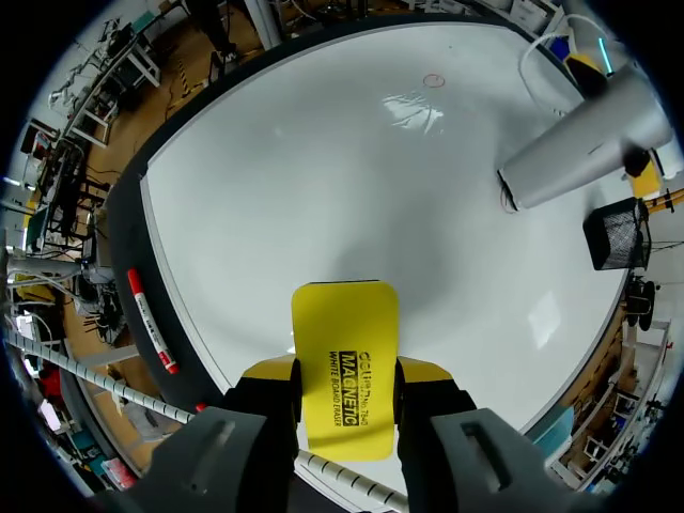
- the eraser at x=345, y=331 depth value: 9.6cm
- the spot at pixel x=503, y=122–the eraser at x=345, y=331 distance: 29.1cm
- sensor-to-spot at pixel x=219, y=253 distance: 18.8cm
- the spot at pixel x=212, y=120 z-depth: 20.3cm
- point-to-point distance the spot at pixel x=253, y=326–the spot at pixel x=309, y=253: 8.2cm
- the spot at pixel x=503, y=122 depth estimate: 18.5cm
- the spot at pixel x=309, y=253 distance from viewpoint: 18.3cm
